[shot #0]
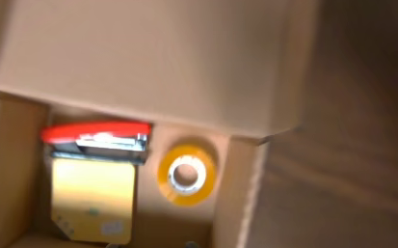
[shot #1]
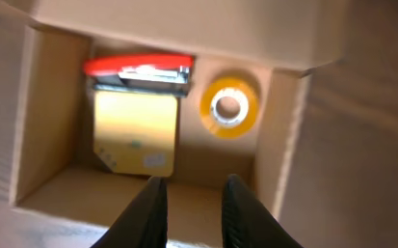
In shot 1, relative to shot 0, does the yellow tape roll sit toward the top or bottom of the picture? Top.
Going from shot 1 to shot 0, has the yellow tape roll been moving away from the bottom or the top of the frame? The top.
